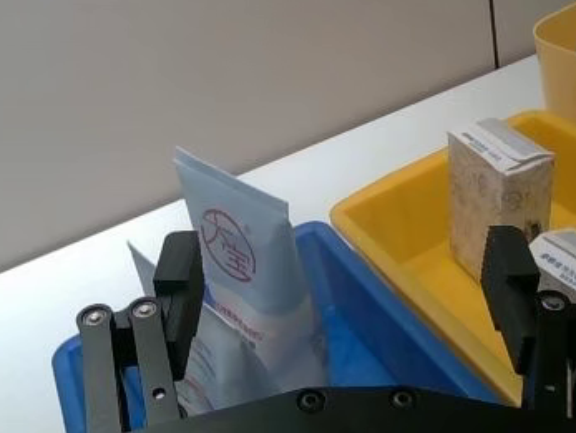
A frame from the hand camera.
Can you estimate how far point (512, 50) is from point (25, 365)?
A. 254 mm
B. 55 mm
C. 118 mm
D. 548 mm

D.

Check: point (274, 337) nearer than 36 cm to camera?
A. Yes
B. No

A.

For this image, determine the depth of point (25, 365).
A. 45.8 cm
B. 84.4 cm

A.

